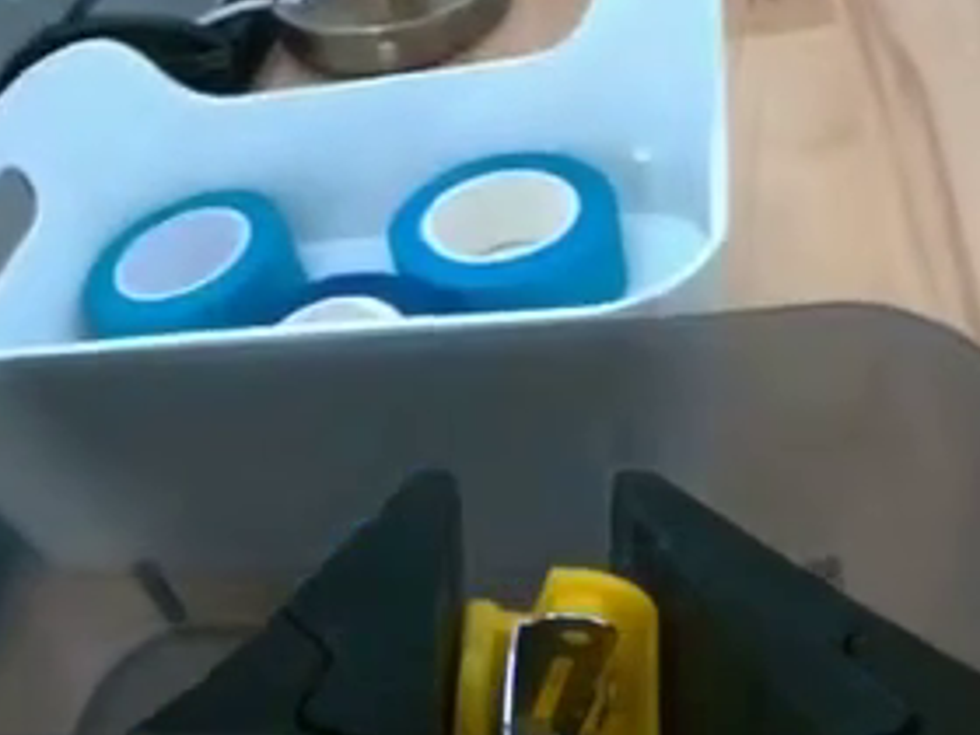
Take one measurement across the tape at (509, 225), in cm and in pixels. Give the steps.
Actual span ≈ 6.2 cm
Edge pixels: (390, 232), (621, 232)
Span in the image = 621 − 390 = 231 px
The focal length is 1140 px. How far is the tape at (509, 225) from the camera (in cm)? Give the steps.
Distance from the camera = focal length × actual span ÷ span in the image = 1140 × 6.2 ÷ 231 = 30.6 cm
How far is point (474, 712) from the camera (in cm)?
8.2
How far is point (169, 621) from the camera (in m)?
0.265
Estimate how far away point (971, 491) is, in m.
0.176
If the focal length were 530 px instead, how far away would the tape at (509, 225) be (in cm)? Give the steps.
Distance from the camera = focal length × actual span ÷ span in the image = 530 × 6.2 ÷ 231 = 14.2 cm
